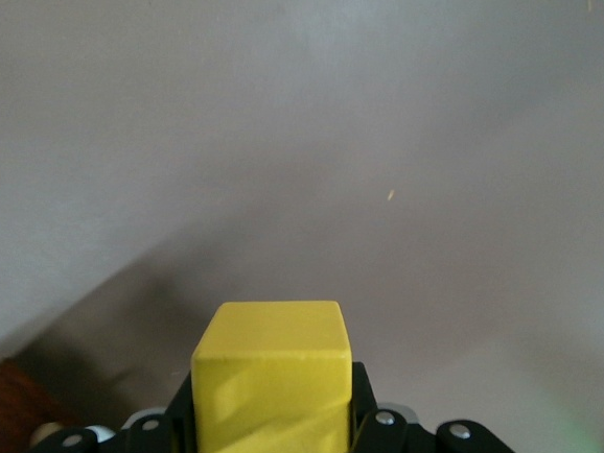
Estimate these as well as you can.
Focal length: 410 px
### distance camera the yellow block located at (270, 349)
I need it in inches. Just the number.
4.7

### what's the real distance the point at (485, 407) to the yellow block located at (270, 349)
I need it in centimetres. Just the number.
47.2

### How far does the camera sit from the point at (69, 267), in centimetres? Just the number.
40.9

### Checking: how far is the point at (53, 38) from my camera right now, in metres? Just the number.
0.349

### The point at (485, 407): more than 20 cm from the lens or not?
yes

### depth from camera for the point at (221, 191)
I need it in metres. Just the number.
0.394

